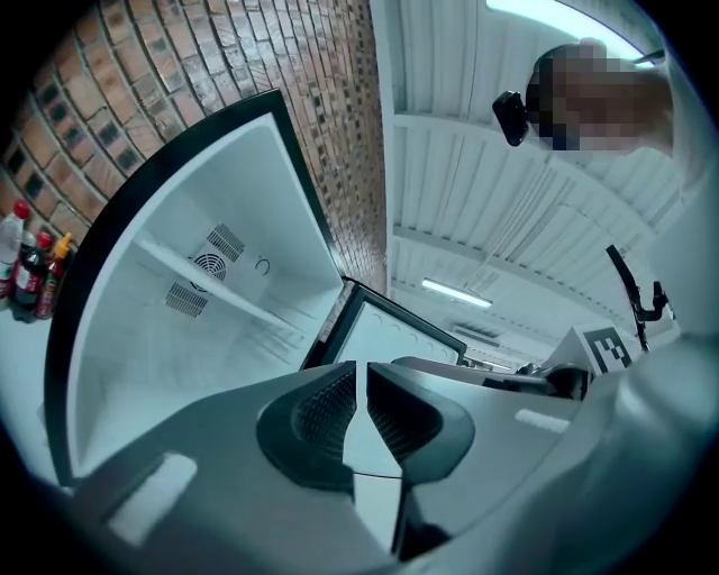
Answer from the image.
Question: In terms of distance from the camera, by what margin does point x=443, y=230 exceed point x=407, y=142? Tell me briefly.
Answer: 772 mm.

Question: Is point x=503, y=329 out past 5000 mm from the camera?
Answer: No

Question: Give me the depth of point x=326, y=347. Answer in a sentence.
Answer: That's 361 mm.

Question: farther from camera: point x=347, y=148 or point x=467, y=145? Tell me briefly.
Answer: Probably point x=467, y=145.

